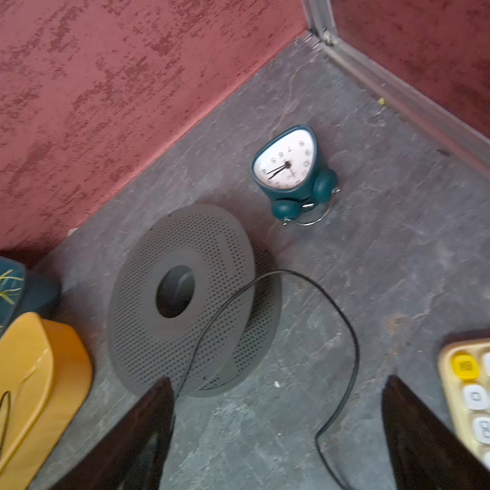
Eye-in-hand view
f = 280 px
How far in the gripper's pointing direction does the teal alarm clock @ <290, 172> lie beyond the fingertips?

9.8in

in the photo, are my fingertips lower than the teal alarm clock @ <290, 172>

yes

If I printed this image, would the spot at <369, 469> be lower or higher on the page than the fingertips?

lower

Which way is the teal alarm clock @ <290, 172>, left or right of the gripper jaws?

right

